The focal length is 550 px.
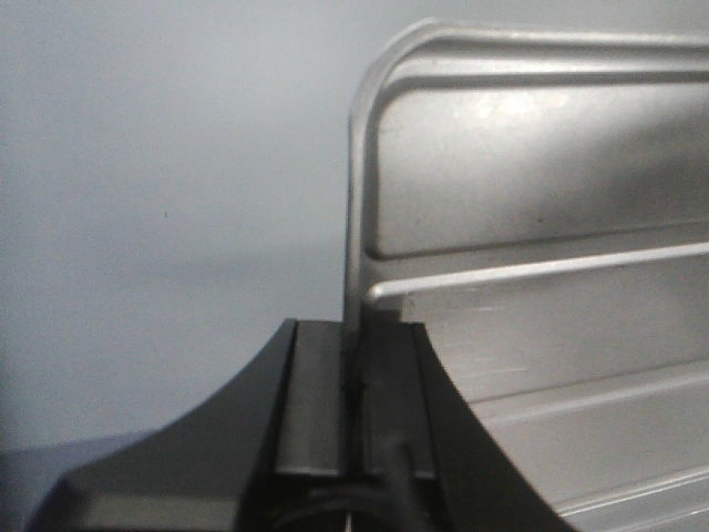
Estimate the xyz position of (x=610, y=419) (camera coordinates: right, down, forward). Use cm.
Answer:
(9.5, 6.2, 19.4)

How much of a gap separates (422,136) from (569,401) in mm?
109

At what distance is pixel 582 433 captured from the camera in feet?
0.632

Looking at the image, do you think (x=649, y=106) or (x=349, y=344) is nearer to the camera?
(x=349, y=344)

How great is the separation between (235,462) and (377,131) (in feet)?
0.284

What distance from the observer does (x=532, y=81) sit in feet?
0.473

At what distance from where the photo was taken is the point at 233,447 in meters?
0.073

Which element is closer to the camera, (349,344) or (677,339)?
(349,344)

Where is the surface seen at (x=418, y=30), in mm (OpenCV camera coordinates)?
(17, -45, 118)

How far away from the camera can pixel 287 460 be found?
8.1 centimetres

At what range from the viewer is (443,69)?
0.439ft

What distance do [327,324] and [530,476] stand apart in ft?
0.393

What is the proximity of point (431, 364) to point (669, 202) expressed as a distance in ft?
0.380

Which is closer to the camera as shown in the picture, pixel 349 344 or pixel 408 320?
pixel 349 344

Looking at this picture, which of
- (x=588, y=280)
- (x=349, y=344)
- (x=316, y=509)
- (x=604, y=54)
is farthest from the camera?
(x=588, y=280)

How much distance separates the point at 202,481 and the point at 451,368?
0.388 feet

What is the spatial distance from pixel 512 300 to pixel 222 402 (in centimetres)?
11.2

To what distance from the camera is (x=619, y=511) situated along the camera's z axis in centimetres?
21.3

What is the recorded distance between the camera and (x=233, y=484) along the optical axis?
0.064m

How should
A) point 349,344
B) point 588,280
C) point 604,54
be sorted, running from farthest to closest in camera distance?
point 588,280 > point 604,54 > point 349,344

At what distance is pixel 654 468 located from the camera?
8.31 inches

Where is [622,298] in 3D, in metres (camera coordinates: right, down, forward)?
(0.092, 0.018, 0.180)

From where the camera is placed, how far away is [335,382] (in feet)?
0.327
